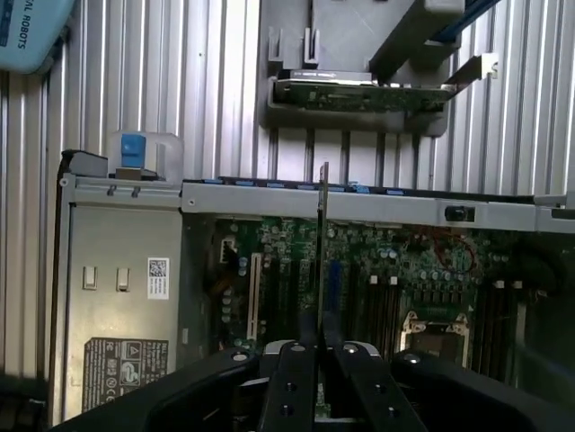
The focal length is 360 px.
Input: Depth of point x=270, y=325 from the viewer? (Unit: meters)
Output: 0.37
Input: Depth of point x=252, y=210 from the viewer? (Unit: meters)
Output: 0.21
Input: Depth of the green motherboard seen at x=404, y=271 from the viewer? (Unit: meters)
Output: 0.38
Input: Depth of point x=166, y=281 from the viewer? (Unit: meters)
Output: 0.22
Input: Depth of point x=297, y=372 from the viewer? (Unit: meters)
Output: 0.09
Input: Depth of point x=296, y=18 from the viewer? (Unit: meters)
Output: 0.37
